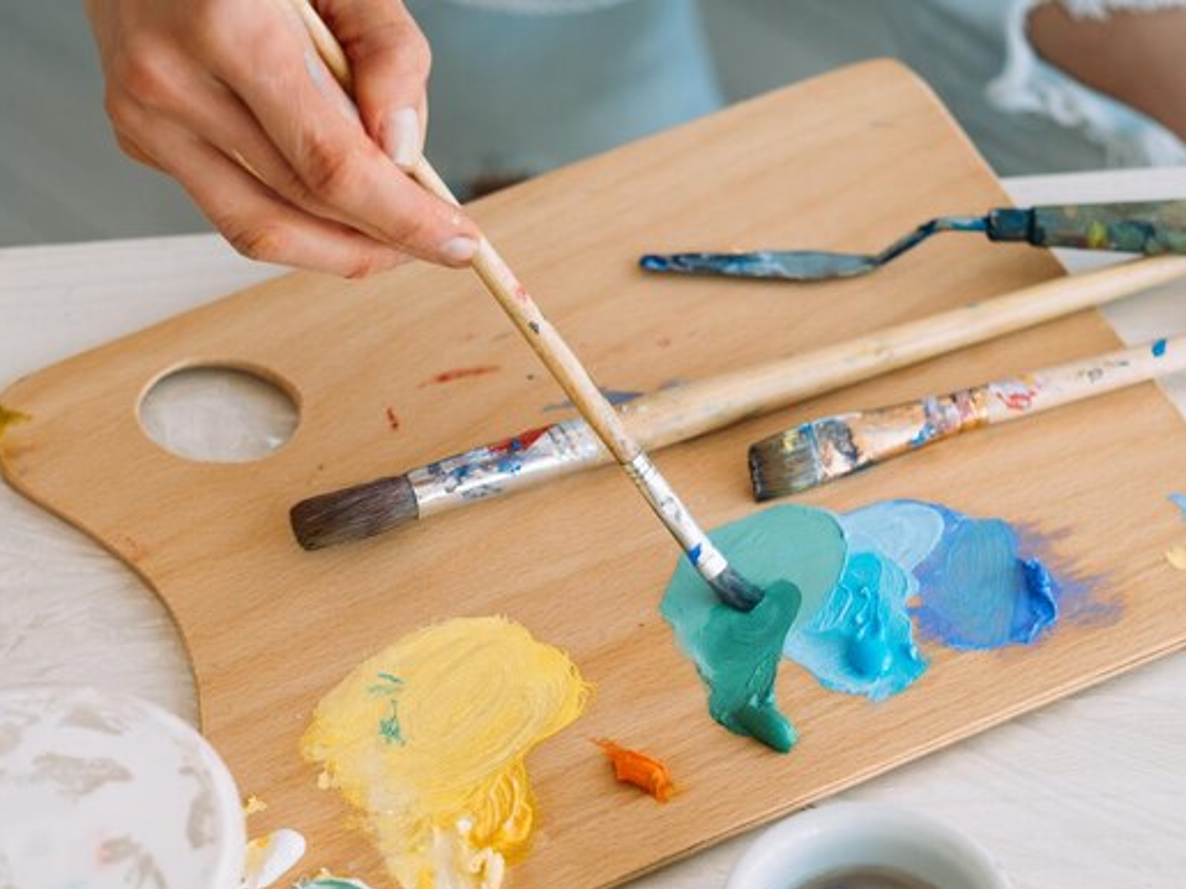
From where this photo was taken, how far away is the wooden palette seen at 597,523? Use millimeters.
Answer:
816 mm
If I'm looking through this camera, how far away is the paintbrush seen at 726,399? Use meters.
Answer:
0.832 m
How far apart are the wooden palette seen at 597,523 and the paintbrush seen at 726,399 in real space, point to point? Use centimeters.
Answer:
5.4 cm
